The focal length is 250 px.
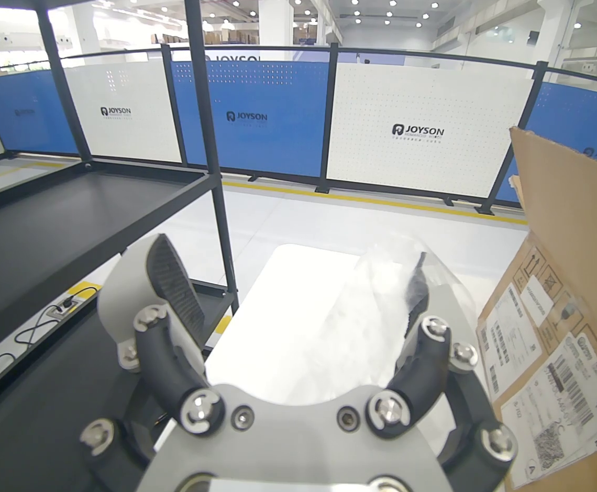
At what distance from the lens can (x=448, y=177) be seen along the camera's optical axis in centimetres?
217.9

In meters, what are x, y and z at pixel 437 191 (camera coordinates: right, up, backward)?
(1.260, 0.497, -2.257)

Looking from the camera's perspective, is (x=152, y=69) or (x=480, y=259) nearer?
(x=480, y=259)

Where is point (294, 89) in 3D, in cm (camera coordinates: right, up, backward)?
(-3.7, 130.4, -204.1)

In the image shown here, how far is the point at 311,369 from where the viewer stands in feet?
0.967

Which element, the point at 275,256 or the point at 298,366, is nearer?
the point at 298,366

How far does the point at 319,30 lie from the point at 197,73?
17.484 feet

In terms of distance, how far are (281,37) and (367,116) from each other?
2.603m

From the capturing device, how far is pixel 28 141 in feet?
9.209

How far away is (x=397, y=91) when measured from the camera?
190.9 centimetres

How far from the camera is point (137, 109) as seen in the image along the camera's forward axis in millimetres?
2356

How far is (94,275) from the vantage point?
4.463ft

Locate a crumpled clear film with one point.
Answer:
[388, 279]

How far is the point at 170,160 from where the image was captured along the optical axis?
2.571m

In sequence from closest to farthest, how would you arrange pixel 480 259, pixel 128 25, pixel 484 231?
pixel 480 259
pixel 484 231
pixel 128 25

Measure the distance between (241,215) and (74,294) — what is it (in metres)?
1.130

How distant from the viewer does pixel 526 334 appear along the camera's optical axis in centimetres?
25.5

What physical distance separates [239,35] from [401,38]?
3037 mm
